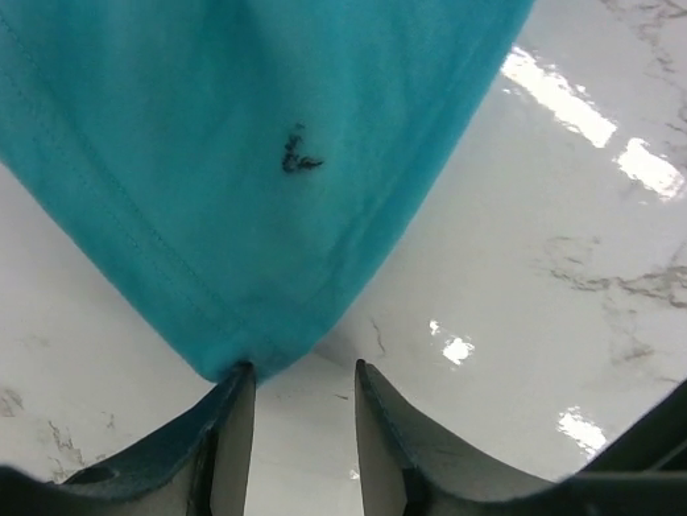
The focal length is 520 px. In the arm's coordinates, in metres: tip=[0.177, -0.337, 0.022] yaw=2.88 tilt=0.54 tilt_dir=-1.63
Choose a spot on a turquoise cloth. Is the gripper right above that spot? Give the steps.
Turquoise cloth: at (238, 152)
Spot straight below the gripper: (306, 366)
Error right in the image ≈ -0.016 m
Error up in the image ≈ 0.062 m
Image right, in the arm's axes = (cos(yaw), sin(yaw)) = (cos(2.88), sin(2.88)) = (-0.966, 0.259)
Image up, in the arm's axes = (-sin(yaw), cos(yaw)) = (-0.259, -0.966)
Move = error right × image right + error up × image up = -0.016 × (-0.966, 0.259) + 0.062 × (-0.259, -0.966) = (-0.001, -0.064) m
Goal = tip + move = (0.177, -0.337) + (-0.001, -0.064) = (0.176, -0.401) m
Length of the move = √((-0.001)² + (-0.064)²) = 0.064 m
Lined up (within 0.02 m)? 0.064 ≥ 0.02, so no
